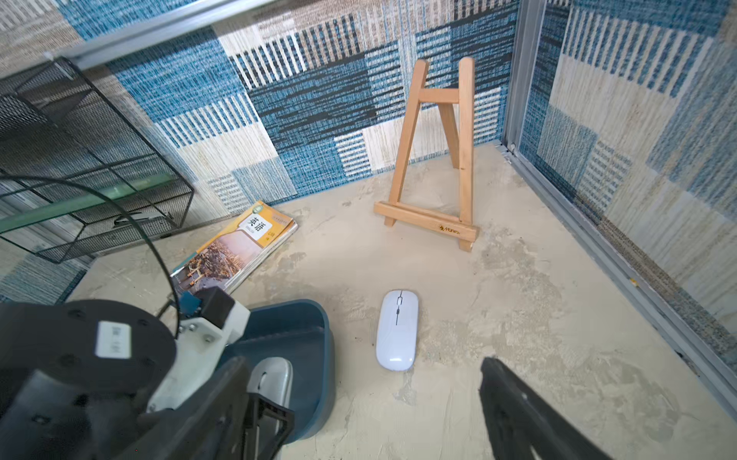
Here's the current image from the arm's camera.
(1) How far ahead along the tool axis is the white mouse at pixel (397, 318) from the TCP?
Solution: 0.226 m
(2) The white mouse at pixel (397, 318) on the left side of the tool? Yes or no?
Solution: no
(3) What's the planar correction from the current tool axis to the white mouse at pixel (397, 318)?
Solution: right 0.047 m, down 0.196 m
